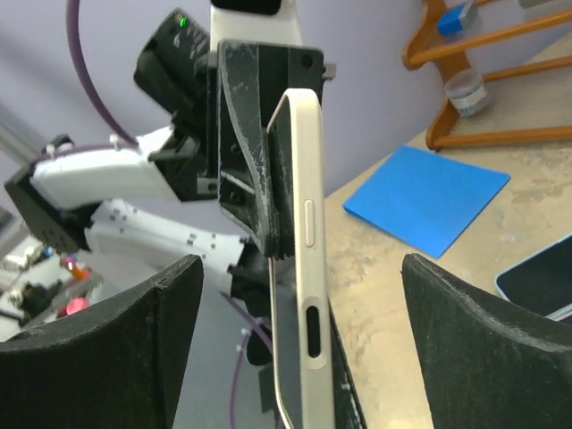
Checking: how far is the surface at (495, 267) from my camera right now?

That's 44.3 centimetres.

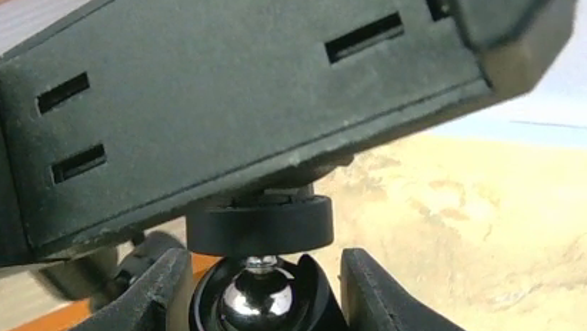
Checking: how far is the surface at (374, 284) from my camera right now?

That's 11.4 centimetres.

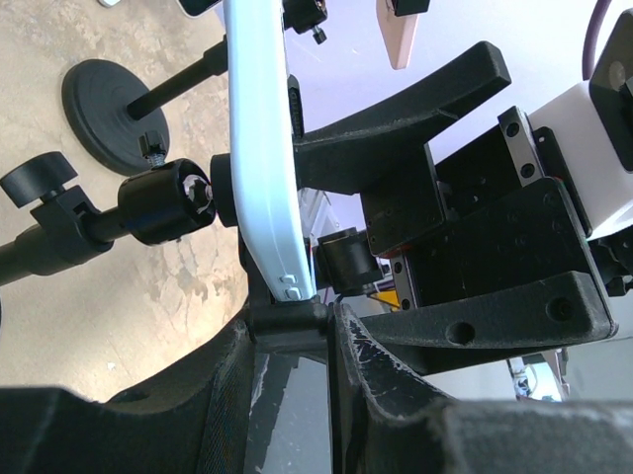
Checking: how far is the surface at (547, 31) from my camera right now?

That's 65.0 centimetres.

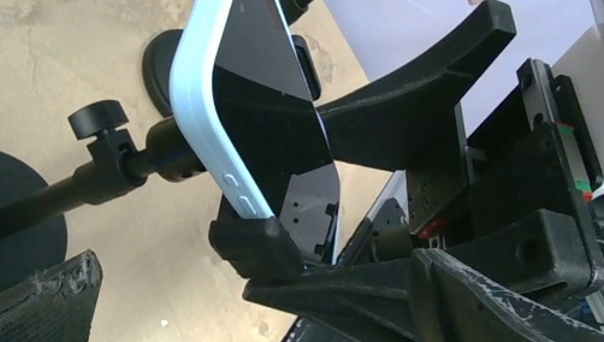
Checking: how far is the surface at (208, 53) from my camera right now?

That's 13.2 centimetres.

